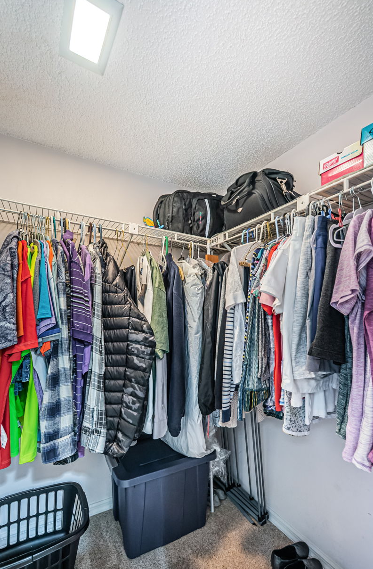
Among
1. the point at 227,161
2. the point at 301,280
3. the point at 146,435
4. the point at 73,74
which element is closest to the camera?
the point at 301,280

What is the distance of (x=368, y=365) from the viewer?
0.85 m

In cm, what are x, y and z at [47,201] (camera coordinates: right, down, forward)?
(-91, -53, 172)

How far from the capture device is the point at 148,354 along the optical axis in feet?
4.11

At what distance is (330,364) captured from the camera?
1.00m

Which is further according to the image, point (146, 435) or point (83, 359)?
point (146, 435)

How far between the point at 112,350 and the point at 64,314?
288 mm

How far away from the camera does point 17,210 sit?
150 cm

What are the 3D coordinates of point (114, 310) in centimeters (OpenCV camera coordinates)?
(-37, 14, 130)

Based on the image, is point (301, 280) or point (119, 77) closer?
point (301, 280)

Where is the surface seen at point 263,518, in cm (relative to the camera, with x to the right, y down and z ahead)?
(50, 155, 160)

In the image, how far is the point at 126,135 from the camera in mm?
1675

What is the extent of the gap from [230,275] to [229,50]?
3.13 feet

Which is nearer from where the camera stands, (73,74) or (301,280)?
(301,280)

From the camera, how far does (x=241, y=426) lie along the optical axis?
193 cm

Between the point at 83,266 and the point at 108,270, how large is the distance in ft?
0.41

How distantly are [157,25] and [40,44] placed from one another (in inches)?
19.2

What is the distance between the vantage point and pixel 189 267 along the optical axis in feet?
5.37

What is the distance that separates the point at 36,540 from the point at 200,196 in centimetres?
244

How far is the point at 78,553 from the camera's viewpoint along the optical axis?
4.43 ft

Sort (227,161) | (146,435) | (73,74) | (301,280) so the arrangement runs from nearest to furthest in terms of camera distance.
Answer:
(301,280) < (73,74) < (146,435) < (227,161)

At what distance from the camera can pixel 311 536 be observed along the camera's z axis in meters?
1.41

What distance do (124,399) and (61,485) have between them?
2.85 feet
